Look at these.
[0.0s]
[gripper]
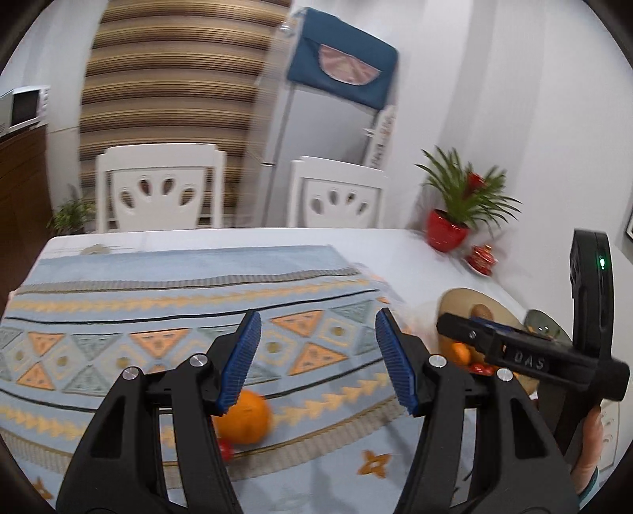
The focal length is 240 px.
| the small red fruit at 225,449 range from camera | 15.9 cm. |
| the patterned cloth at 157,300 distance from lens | 29.1 cm. |
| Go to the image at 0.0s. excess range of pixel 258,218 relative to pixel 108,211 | 68.4 cm. |
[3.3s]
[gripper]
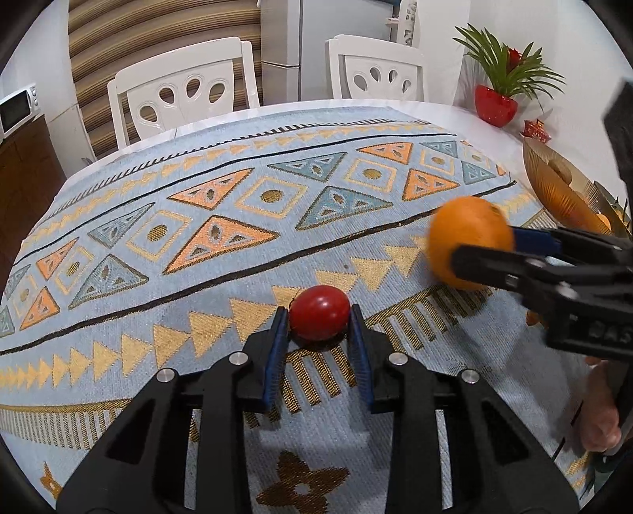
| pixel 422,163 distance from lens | 24.8 cm. |
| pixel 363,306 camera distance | 13.8 cm. |
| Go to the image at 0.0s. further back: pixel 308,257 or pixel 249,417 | Pixel 308,257. |
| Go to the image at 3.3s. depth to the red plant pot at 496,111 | 49.5 cm. |
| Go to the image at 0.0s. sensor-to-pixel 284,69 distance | 84.7 cm. |
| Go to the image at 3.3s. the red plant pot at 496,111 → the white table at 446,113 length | 20.4 cm. |
